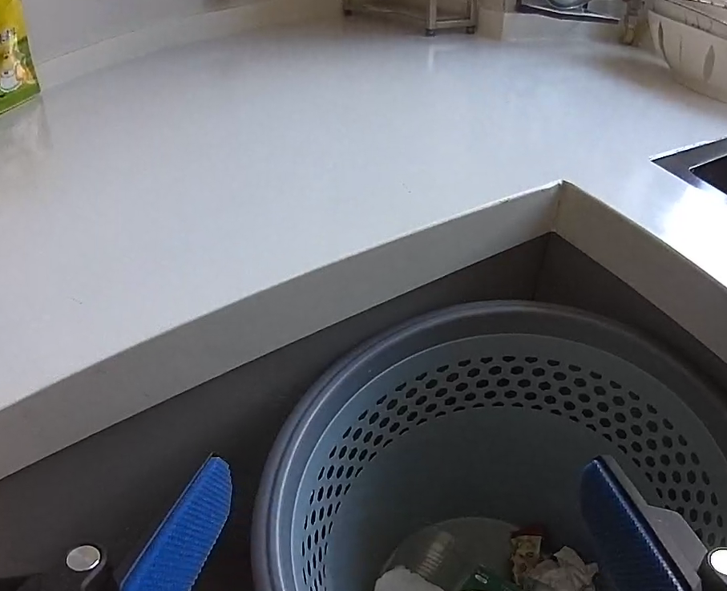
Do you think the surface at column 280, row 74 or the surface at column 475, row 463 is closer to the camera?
the surface at column 475, row 463
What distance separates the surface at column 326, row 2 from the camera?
26.9 inches
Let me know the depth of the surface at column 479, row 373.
12.1 inches
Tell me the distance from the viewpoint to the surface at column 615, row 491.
3.1 inches
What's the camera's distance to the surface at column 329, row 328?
9.5 inches
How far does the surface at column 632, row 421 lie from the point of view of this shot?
10.9 inches
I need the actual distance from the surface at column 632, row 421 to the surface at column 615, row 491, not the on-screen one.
9.5 inches
